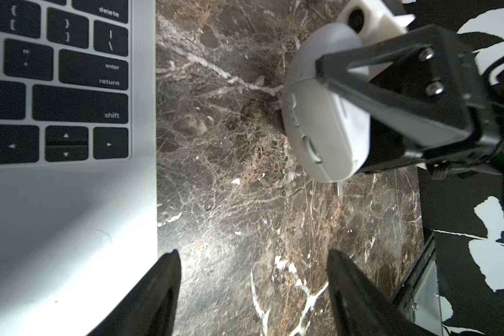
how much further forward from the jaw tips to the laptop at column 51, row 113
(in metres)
0.040 metres.
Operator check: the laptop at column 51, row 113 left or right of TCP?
I'm going with left.
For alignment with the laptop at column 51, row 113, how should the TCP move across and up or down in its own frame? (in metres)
Go 0.101 metres to the left and 0.048 metres up.
